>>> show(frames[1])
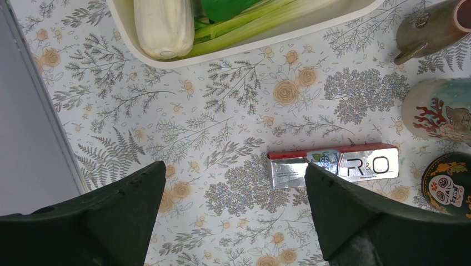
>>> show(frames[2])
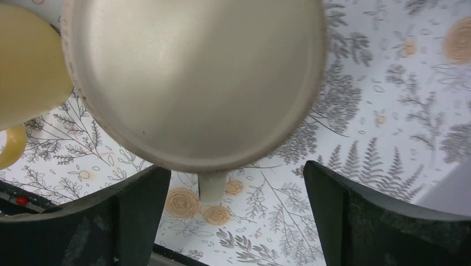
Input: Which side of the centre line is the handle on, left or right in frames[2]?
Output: left
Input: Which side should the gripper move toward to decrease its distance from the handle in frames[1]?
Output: right
